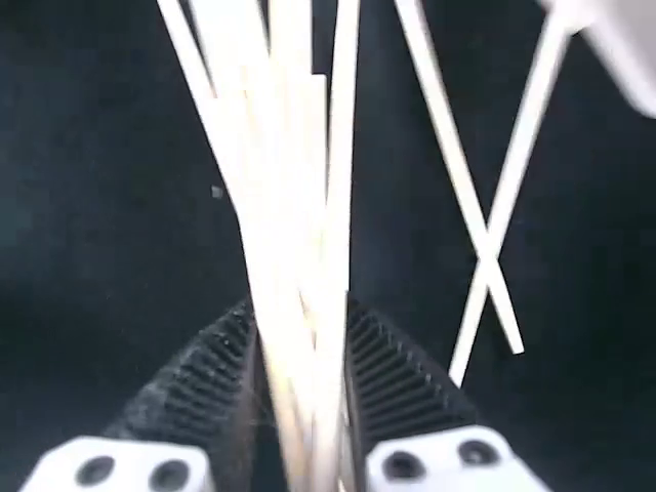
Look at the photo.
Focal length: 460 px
Relative to the camera, the surface at 141,415 sits at a depth of 8.5 centimeters.
Relative to the camera, the surface at 100,43 sits at a depth of 17.3 centimeters.
Relative to the camera, the surface at 155,221 sits at a depth of 18.2 centimeters.
Relative to the camera, the surface at 100,383 sits at a depth of 18.9 centimeters.
Relative to the camera, the surface at 157,427 sits at a depth of 8.3 centimeters.
Relative to the camera, the surface at 203,456 sits at a depth of 7.6 centimeters.
As the crow flies, the surface at 203,456 to the surface at 155,221 is 12.3 centimeters.
The direct distance between the surface at 100,43 and the surface at 100,383 works out to 13.2 centimeters.
